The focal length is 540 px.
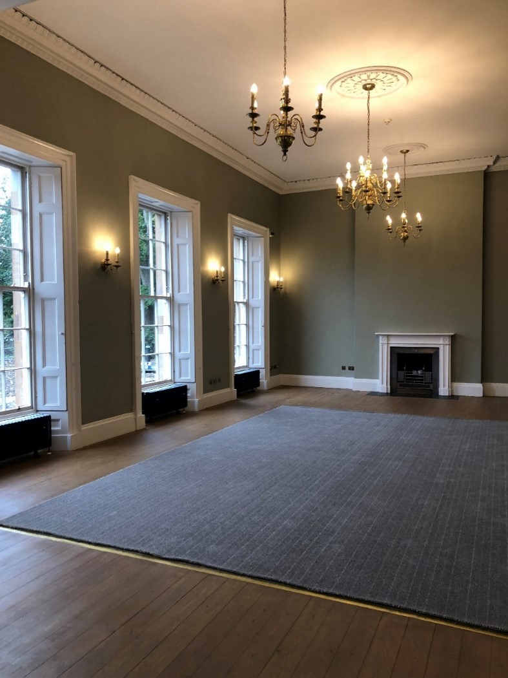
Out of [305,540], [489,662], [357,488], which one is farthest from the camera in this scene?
[357,488]

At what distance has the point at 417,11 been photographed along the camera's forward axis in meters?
4.81

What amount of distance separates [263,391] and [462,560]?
23.7ft

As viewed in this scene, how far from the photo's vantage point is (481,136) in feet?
27.2

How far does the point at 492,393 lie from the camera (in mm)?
9773

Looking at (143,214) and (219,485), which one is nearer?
(219,485)

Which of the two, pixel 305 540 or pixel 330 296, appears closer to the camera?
pixel 305 540

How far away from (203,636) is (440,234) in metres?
8.84

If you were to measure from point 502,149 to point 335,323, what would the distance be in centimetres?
418

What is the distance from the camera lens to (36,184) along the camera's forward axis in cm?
564

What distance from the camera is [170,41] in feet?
17.6

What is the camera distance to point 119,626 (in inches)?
99.1

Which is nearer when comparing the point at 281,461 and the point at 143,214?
the point at 281,461

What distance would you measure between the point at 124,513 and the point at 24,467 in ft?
5.77

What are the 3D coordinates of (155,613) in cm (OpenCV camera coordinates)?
(-48, 133, 263)

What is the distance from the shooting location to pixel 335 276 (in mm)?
10805

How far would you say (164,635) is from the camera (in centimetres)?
245

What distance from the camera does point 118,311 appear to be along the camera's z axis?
649 cm

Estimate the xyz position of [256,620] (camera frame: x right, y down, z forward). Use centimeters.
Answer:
(1, 133, 257)

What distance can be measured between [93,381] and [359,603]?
4.23m

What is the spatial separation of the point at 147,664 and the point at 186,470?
2757 mm

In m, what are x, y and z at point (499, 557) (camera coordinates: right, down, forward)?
(1.43, 1.27, 3.16)

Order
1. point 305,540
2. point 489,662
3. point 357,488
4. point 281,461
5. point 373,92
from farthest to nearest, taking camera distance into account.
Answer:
point 373,92 > point 281,461 > point 357,488 > point 305,540 > point 489,662
